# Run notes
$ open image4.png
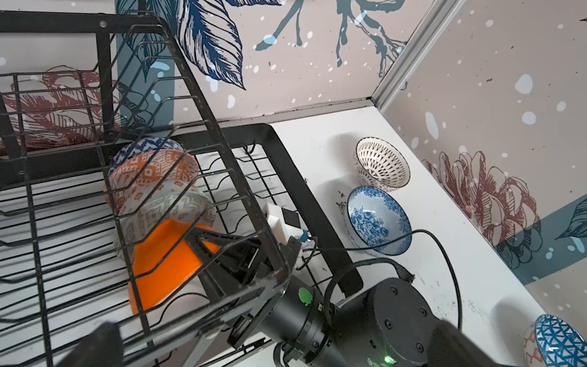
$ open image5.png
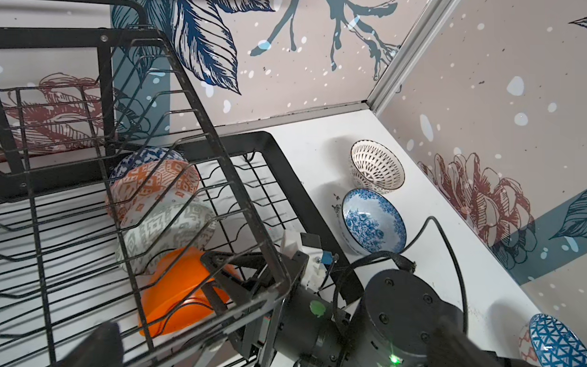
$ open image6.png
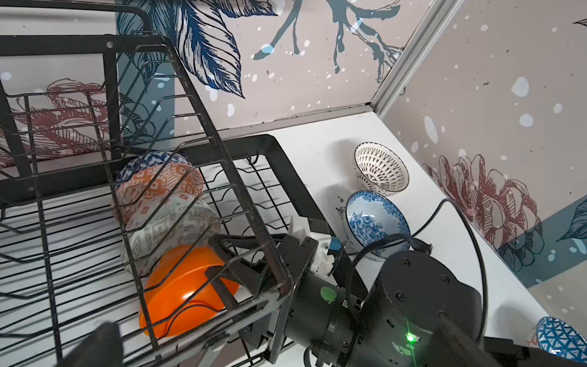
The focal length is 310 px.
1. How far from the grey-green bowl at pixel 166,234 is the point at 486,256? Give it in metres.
0.623
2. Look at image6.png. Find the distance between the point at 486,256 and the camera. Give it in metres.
0.673
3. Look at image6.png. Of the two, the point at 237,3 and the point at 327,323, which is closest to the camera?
point at 327,323
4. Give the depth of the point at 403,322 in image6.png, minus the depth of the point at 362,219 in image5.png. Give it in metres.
-0.377
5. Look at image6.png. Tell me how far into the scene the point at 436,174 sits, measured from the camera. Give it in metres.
0.825
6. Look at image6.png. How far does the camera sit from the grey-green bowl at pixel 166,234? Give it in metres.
0.344
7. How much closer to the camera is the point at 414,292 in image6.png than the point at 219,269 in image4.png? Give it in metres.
0.069
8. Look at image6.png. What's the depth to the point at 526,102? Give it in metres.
0.632
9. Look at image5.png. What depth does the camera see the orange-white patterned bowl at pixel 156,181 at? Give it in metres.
0.361
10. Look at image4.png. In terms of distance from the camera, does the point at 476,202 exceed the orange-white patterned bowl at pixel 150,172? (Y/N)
Y
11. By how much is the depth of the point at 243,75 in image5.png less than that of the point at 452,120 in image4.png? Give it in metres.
0.176
